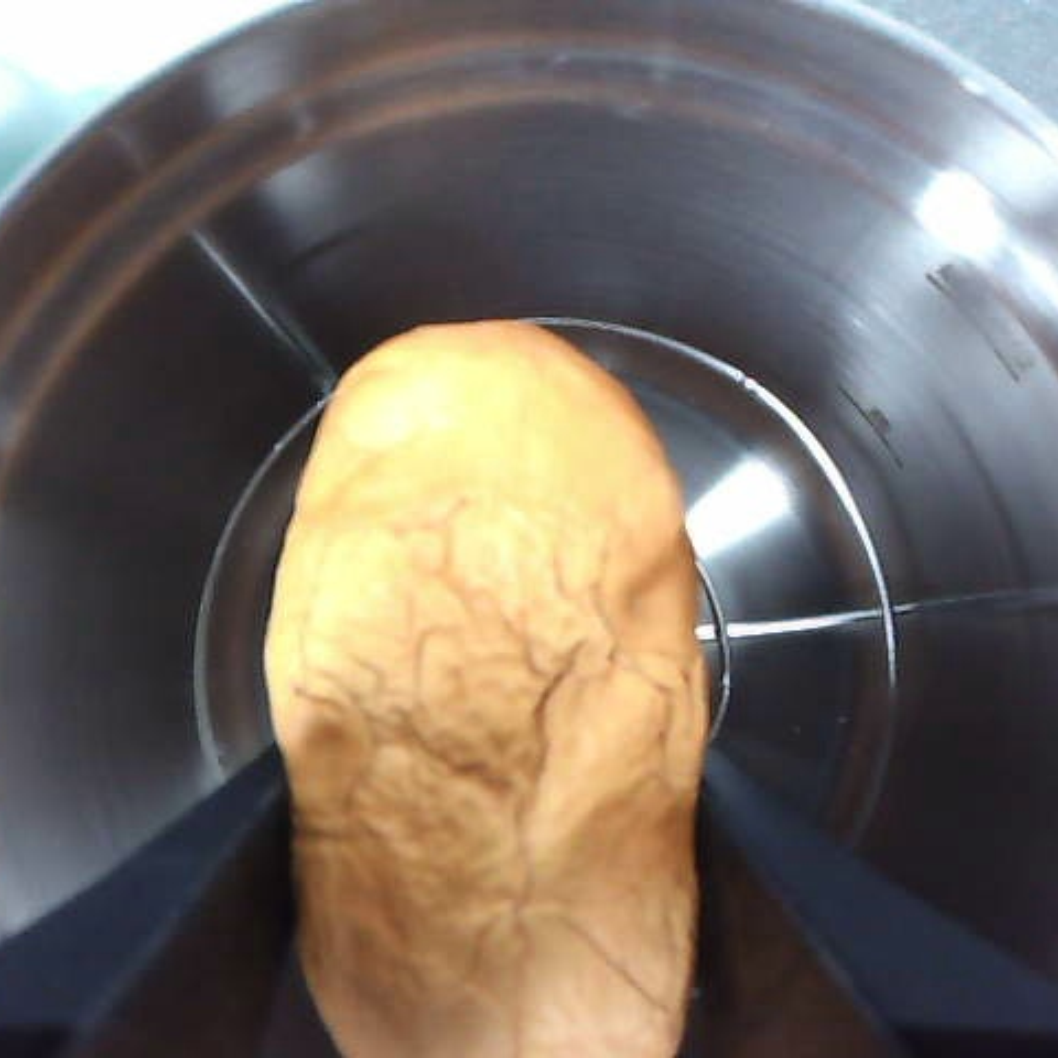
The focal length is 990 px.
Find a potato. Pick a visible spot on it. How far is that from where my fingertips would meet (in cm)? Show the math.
Where the fingertips would meet: at (490, 764), depth ≈ 12.3 cm
Potato: at (481, 655), depth ≈ 9.0 cm
Forward = object depth − fingertip depth = 9.0 − 12.3 = -3.3 cm
Right of the fingertips ≈ -0.1 cm
Down from the fingertips ≈ -1.8 cm
Straight-line distance = √(forward² + right² + down²) = √((-3.3)² + (-0.1)² + (-1.8)²) = 3.8 cm
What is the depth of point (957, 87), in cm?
10.2
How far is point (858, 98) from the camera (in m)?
0.111
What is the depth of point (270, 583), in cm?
17.3
